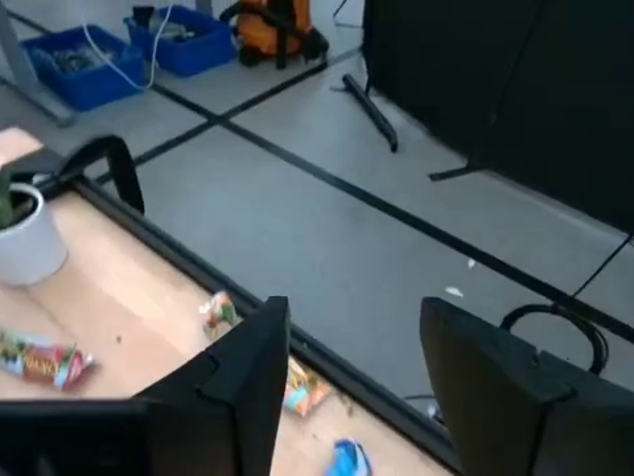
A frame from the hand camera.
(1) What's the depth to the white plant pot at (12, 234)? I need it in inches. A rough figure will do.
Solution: 15
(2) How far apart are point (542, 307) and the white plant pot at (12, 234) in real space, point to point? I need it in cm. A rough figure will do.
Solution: 128
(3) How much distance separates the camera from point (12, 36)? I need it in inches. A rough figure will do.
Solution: 80
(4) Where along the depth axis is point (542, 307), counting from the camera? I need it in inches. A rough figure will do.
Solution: 49
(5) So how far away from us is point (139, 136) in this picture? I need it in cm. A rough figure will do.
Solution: 208
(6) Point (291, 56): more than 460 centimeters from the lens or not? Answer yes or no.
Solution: no
